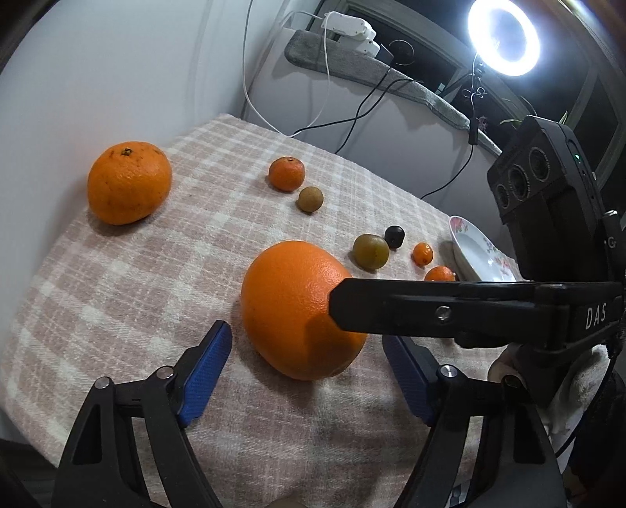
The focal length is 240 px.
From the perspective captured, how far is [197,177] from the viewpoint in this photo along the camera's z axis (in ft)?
0.70

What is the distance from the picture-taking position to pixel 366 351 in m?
0.16

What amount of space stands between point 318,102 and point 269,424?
544mm

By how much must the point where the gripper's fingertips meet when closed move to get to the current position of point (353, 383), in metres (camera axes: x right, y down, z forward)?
(0.030, 0.045, 0.008)

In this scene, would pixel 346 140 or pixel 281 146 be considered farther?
pixel 346 140

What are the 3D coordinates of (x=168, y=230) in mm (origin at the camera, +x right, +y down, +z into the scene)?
(-106, -22, 161)

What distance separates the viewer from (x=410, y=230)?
30.3cm

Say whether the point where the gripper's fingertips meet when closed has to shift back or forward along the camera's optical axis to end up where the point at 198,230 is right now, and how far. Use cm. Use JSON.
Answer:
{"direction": "forward", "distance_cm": 4.2}

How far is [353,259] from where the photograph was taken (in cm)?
22.0

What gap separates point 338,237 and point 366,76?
389 millimetres

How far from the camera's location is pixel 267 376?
124mm

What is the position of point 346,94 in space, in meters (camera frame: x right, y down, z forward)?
(0.080, -0.351, 0.419)

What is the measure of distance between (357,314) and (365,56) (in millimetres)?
515

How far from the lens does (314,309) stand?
101 mm

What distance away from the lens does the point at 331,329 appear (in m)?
0.10

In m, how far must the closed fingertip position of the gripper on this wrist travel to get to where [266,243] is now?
0.08

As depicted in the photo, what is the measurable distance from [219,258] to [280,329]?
88 mm

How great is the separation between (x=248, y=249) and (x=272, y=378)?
96mm

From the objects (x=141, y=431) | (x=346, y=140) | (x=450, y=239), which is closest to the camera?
(x=141, y=431)

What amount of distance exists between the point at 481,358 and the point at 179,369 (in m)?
0.27

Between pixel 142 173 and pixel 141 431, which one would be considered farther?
pixel 142 173

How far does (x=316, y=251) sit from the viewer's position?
0.12 m

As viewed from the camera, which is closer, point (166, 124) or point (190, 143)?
point (166, 124)

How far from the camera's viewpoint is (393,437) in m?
0.12

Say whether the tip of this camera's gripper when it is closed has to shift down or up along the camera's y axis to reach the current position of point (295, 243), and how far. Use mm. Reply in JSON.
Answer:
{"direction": "up", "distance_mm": 44}

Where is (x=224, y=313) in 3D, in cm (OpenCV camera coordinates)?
(-5.1, 3.3, 13.9)

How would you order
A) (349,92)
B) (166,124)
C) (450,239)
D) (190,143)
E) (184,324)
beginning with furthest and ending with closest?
(349,92) → (450,239) → (190,143) → (166,124) → (184,324)
